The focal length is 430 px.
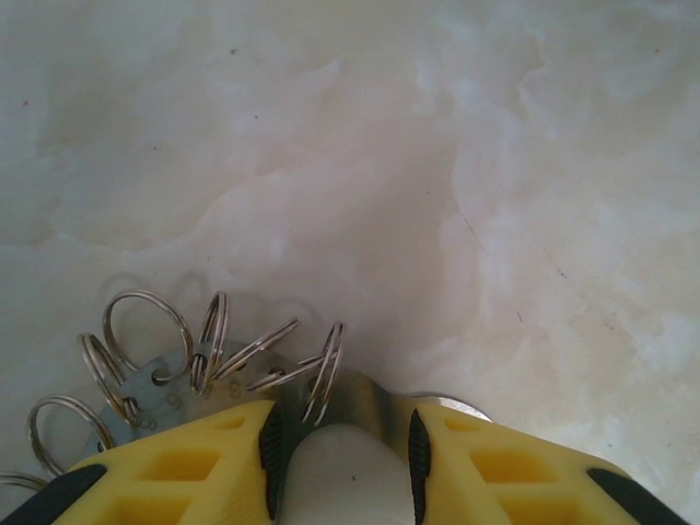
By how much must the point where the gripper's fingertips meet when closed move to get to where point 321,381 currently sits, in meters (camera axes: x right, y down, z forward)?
(-0.006, -0.006, 0.011)

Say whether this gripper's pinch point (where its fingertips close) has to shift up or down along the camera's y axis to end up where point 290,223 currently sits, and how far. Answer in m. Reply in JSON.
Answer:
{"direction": "up", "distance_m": 0.045}

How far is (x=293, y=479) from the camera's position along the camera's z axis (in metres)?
0.102

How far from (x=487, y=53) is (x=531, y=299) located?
0.068 m

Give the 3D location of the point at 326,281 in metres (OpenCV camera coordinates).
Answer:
(-0.004, 0.004, 0.107)

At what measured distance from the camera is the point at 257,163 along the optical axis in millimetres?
109

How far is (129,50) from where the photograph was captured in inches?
4.32

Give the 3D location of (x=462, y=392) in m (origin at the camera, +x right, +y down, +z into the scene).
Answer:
(0.030, 0.031, 0.107)

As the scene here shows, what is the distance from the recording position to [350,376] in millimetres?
105

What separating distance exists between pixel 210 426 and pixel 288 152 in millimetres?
67

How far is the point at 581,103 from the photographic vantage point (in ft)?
0.387

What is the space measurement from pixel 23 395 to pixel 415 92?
0.400ft

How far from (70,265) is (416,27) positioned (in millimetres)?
108

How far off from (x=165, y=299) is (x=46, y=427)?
4.0 cm

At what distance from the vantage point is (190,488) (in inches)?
2.35

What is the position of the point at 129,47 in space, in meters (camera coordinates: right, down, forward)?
(-0.055, -0.056, 0.110)

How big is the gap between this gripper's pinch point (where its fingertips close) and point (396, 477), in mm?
23

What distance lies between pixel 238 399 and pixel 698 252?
12.7 centimetres

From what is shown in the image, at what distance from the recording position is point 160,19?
11.1cm

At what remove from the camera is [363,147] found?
112mm

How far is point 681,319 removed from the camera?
113mm

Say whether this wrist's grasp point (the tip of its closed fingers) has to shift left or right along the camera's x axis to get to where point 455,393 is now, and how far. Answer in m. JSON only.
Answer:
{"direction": "right", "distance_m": 0.027}
